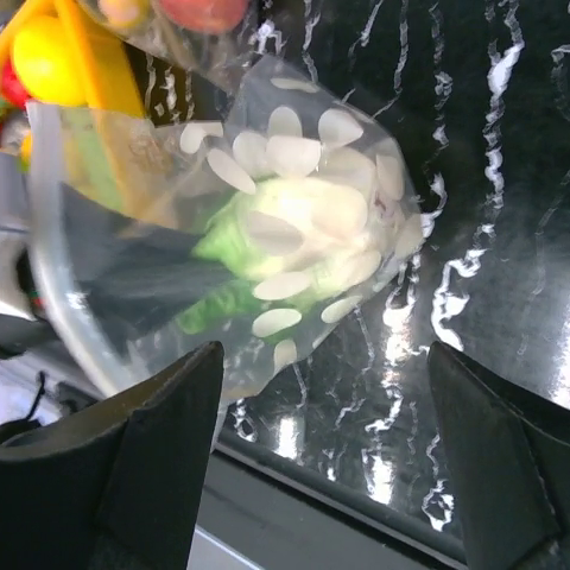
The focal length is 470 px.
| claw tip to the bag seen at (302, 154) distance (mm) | 136 |
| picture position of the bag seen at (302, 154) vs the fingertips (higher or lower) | higher |
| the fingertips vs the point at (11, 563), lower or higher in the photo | higher |
